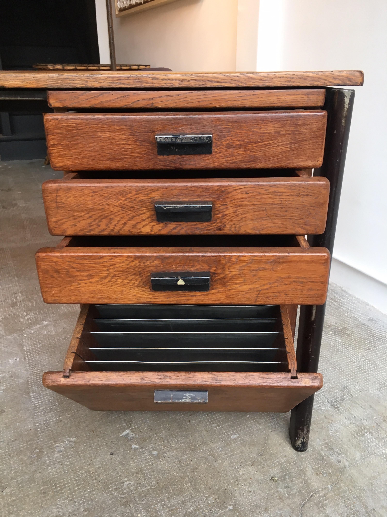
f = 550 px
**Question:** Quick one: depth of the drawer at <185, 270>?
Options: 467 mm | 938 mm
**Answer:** 938 mm

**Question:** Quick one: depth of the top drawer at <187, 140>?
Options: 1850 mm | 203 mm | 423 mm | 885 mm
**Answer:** 885 mm

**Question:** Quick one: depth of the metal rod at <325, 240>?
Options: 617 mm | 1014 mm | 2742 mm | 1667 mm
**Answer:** 1014 mm

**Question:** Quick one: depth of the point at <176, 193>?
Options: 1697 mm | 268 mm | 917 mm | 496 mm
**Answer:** 917 mm

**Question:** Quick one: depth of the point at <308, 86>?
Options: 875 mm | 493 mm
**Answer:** 875 mm

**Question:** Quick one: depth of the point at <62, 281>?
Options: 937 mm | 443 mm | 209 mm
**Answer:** 937 mm

